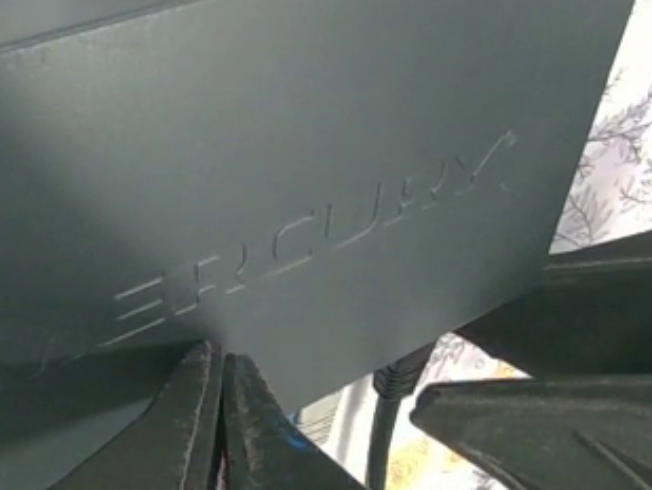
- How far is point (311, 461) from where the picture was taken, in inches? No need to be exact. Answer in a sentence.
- It's about 4 inches away.
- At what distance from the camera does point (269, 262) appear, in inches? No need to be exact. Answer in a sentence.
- The depth is 6 inches.
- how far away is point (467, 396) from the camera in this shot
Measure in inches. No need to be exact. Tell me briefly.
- Roughly 8 inches from the viewpoint.
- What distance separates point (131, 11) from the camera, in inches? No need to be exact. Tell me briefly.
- Roughly 4 inches from the viewpoint.
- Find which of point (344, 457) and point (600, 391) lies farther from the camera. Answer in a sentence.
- Point (344, 457) sits farther back.
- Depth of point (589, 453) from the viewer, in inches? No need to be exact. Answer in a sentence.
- It's roughly 8 inches from the lens.
